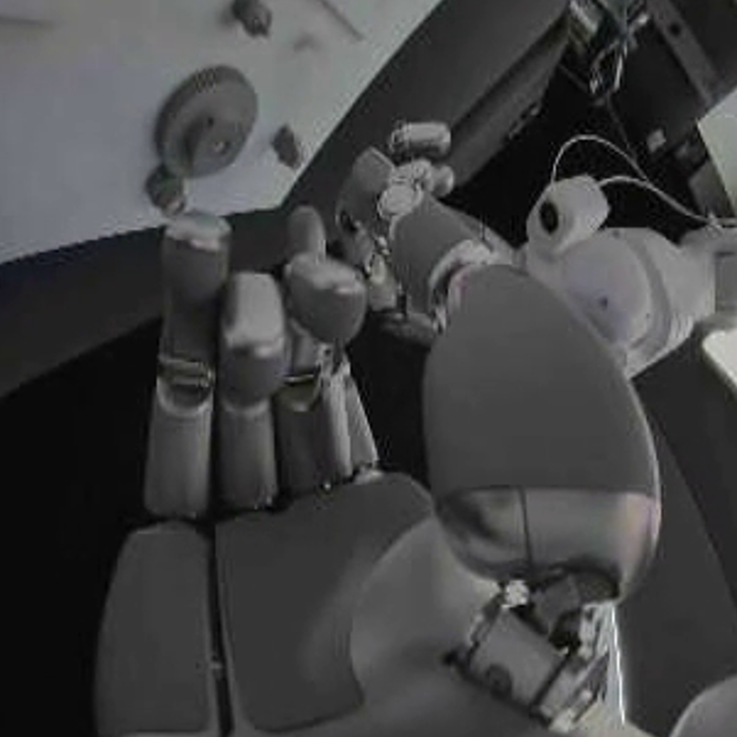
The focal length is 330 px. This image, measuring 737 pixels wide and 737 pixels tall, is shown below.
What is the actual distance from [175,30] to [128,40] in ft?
0.07

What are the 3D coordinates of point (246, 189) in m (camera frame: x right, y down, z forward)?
(-0.105, -0.117, 0.249)

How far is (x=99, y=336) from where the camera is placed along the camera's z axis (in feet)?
0.82

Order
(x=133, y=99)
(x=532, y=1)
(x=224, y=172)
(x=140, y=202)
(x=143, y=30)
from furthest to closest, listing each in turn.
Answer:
(x=532, y=1) → (x=224, y=172) → (x=140, y=202) → (x=133, y=99) → (x=143, y=30)

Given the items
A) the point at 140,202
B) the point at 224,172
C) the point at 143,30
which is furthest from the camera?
the point at 224,172

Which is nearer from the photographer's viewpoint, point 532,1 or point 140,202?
point 140,202

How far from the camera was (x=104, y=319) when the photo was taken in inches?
9.42

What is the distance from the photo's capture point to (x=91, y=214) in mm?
137

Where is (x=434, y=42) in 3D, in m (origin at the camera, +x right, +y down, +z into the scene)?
(0.066, -0.259, 0.258)

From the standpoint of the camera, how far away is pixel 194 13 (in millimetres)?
92

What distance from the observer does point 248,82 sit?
0.459 feet

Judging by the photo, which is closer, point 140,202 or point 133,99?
point 133,99

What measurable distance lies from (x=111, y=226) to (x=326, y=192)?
1.000 ft

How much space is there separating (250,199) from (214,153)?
0.12m

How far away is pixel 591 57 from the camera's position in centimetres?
80.9

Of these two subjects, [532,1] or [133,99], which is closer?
[133,99]

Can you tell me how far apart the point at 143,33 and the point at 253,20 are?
0.05 meters

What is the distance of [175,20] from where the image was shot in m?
0.09

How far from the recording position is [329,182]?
15.36 inches

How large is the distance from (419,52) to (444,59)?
75 mm

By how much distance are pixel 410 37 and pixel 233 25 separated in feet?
0.60

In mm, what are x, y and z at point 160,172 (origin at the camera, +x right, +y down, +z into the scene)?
(-121, -84, 152)

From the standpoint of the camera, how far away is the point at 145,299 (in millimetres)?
276
